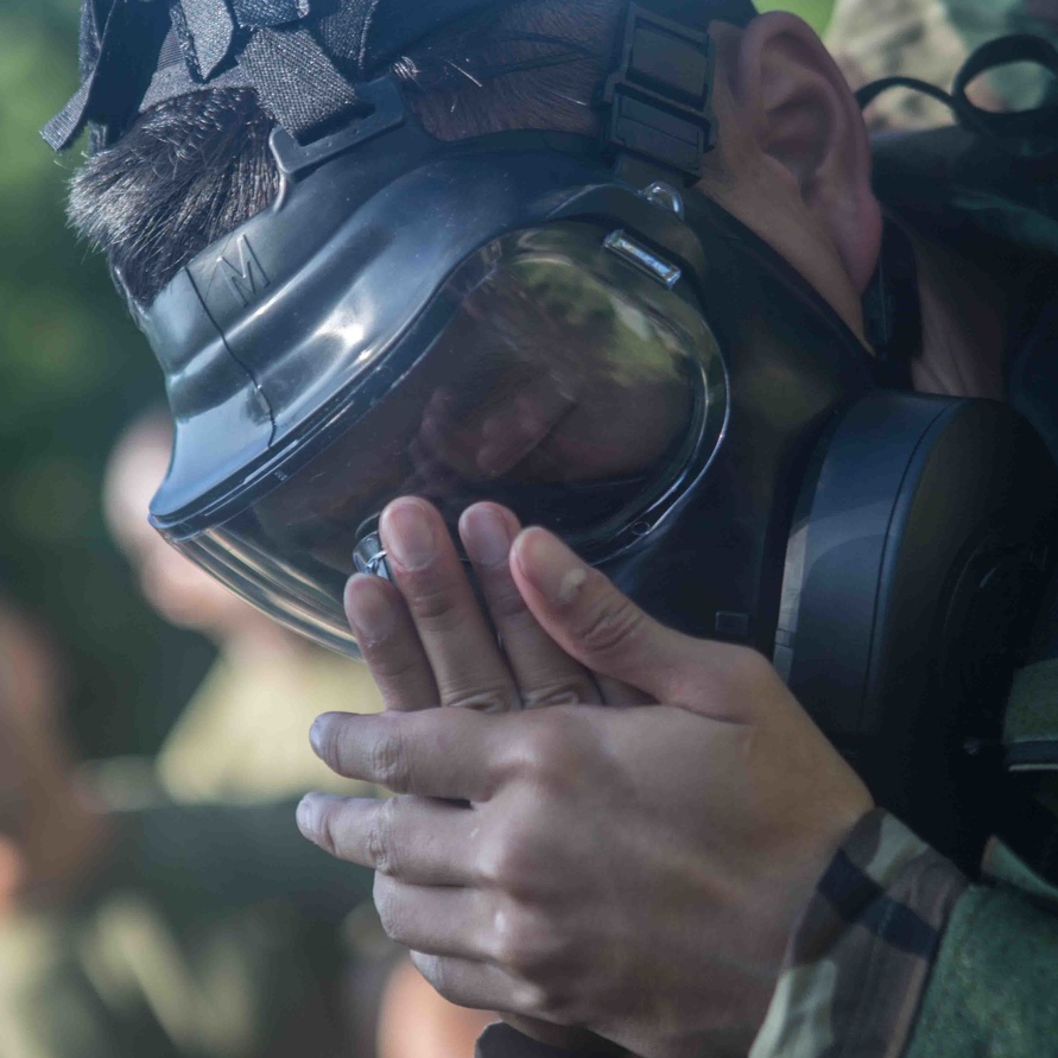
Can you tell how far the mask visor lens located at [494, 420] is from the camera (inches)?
Roughly 24 in.
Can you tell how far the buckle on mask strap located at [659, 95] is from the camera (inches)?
Roughly 25 in.
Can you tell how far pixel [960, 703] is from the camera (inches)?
Roughly 23 in.
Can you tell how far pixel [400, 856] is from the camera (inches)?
Roughly 22 in.
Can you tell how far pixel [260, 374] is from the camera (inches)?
Roughly 24 in.
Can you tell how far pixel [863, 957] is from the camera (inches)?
Roughly 20 in.
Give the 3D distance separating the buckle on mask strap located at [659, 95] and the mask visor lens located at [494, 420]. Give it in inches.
Estimated: 4 in.
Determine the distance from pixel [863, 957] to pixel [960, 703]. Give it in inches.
Looks like 4 in.
